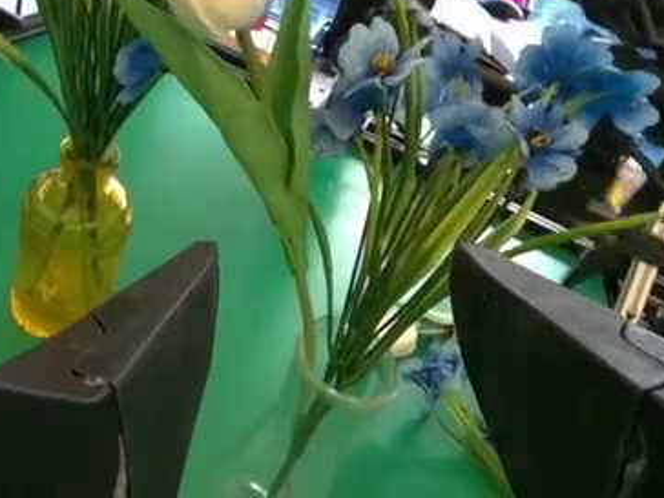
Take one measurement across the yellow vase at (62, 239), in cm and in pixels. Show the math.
Real size ≈ 6.6 cm
Opposite edges: (18, 230), (125, 252)
Size in the image = √((125 - 18)² + (252 - 230)²) = 109 px
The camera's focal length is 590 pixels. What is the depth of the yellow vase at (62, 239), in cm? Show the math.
Distance = focal length · real size / size in the image = 590 · 6.6 / 109 = 35.7 cm
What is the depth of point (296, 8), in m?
0.162
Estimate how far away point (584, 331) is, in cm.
7.3
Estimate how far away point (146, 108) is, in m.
0.683
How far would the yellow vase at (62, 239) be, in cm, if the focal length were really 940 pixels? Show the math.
Distance = focal length · real size / size in the image = 940 · 6.6 / 109 = 56.9 cm
